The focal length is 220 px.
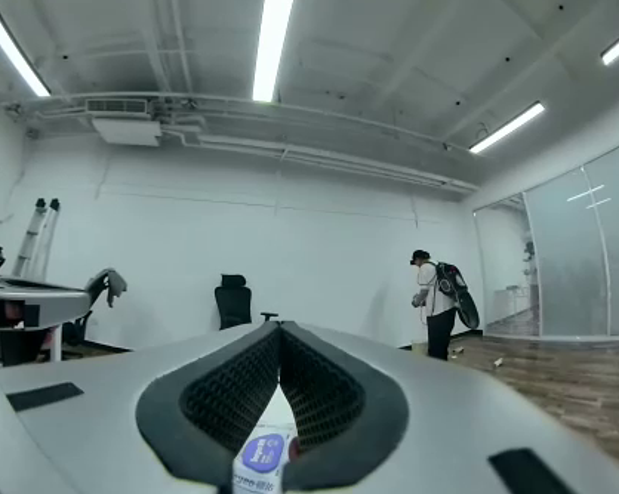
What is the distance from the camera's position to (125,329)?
2.099 meters

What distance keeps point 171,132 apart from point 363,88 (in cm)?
263.5

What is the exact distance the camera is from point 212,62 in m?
1.923

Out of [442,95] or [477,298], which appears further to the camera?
[477,298]

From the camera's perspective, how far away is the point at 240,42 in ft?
5.635

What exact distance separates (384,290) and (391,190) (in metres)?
1.653

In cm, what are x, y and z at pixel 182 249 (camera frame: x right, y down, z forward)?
(-152.6, 6.3, 246.6)

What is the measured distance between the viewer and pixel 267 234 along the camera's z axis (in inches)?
112.22

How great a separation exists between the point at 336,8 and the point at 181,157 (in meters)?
2.647

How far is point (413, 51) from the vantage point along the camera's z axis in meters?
1.814

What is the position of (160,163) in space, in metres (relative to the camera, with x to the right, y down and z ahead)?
(-2.012, -1.092, 2.480)

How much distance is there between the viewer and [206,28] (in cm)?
147.9

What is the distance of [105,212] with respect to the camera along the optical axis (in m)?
2.154

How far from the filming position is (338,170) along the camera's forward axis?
3.357m

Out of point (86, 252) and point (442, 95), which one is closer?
point (86, 252)

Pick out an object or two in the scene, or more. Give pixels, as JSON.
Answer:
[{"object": "distant person", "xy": [440, 302]}]

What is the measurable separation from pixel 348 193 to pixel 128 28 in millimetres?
3525
